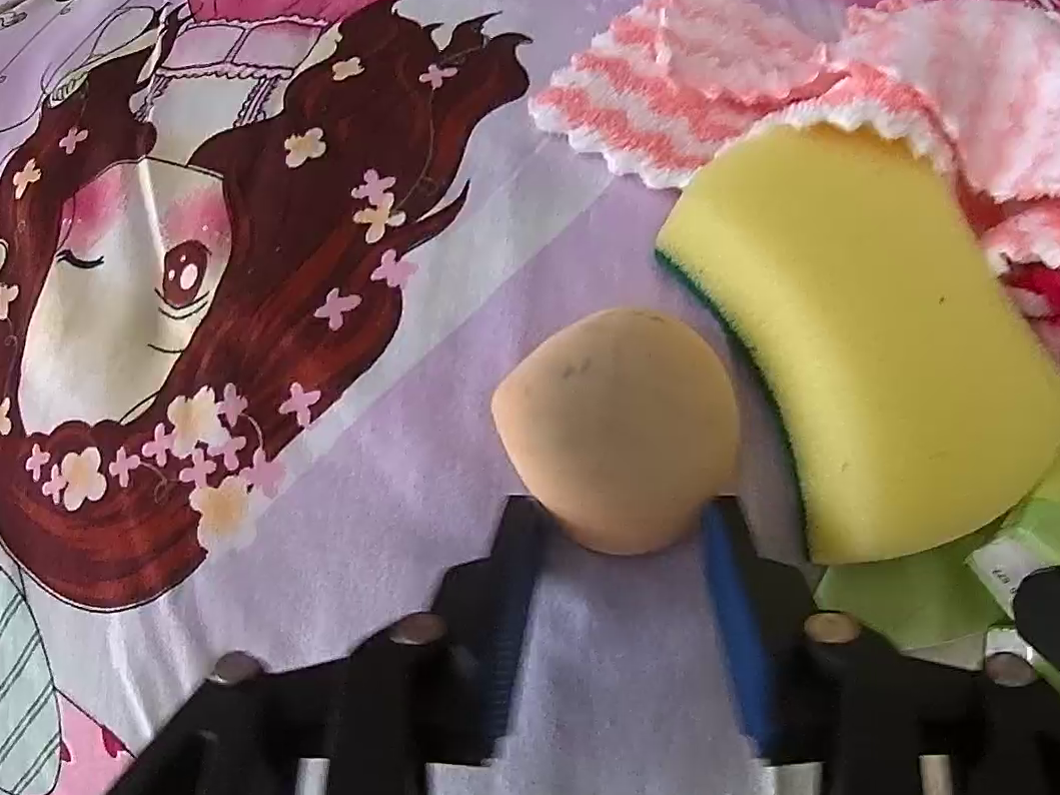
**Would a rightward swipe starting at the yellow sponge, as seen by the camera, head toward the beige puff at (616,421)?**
no

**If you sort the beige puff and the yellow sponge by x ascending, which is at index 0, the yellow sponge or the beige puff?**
the beige puff

